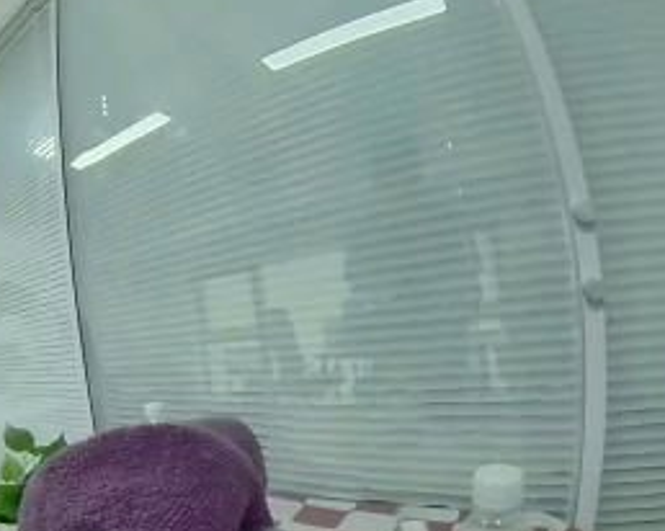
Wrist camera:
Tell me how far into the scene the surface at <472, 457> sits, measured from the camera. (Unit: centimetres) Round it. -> 61
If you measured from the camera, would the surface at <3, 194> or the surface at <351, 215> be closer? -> surface at <351, 215>
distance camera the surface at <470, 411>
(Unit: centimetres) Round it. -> 62
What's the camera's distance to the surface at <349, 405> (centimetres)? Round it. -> 68
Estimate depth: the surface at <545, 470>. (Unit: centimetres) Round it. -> 57
